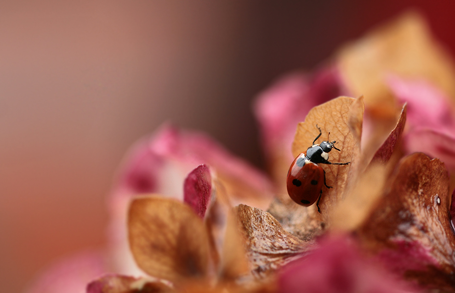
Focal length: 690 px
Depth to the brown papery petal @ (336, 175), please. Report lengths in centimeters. I'd say 6.2 cm.
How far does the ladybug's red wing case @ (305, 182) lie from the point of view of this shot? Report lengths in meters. 0.063 m.
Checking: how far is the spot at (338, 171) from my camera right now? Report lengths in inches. That's 2.5 in.
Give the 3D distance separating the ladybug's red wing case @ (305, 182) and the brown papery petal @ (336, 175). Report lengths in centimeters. I get 0.3 cm.
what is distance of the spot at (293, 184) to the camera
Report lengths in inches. The camera is 2.5 in from the spot at (293, 184).
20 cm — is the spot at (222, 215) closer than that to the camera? yes
